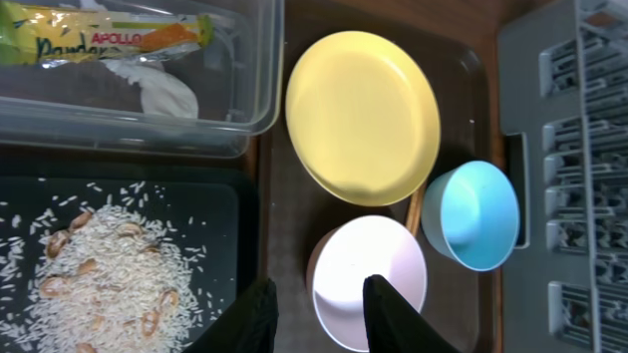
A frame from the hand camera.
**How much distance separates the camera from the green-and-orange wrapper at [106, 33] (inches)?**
8.9 in

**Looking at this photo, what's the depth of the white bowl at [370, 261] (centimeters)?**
33.6 cm

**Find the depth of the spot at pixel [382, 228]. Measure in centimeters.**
32.1 cm

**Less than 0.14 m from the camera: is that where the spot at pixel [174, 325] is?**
no

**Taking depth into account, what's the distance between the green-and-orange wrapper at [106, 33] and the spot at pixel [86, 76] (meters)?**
0.047 m

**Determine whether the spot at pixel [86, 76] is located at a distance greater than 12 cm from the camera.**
yes

